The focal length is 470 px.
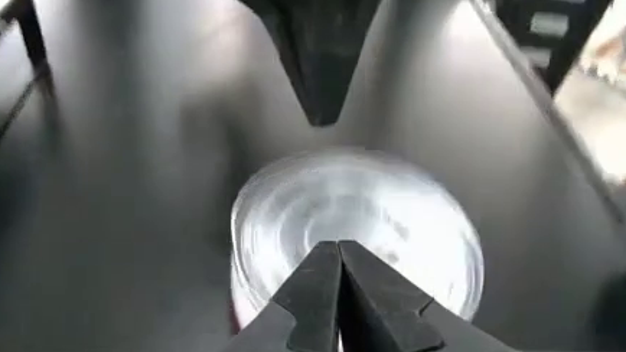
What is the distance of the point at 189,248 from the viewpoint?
0.619ft

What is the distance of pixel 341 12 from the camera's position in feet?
0.655

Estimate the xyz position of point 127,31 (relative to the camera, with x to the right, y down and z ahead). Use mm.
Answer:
(-120, -94, 299)

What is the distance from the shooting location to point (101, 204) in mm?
198

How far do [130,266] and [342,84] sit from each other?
120 mm

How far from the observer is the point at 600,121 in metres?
1.959

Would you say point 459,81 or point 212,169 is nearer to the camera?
point 212,169

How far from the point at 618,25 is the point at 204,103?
258.5 cm

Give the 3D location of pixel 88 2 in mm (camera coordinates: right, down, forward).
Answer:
(-156, -120, 319)

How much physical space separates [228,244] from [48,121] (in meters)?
0.117

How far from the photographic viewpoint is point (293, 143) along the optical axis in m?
0.245

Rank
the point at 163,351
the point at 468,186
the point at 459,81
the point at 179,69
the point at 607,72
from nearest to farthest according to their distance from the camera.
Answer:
the point at 163,351 < the point at 468,186 < the point at 179,69 < the point at 459,81 < the point at 607,72

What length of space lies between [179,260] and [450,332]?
0.141 m

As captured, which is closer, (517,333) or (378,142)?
(517,333)

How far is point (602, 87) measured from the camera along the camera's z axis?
7.142 ft

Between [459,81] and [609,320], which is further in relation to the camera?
[459,81]

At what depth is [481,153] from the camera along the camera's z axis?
10.39 inches

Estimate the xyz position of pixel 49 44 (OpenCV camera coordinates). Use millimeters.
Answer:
(-159, -80, 276)

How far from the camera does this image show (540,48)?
0.593m

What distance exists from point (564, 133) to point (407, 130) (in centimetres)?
10.3

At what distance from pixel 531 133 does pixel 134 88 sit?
0.766ft

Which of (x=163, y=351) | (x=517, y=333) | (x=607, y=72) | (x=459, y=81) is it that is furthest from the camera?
(x=607, y=72)

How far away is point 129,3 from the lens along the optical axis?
0.326 m
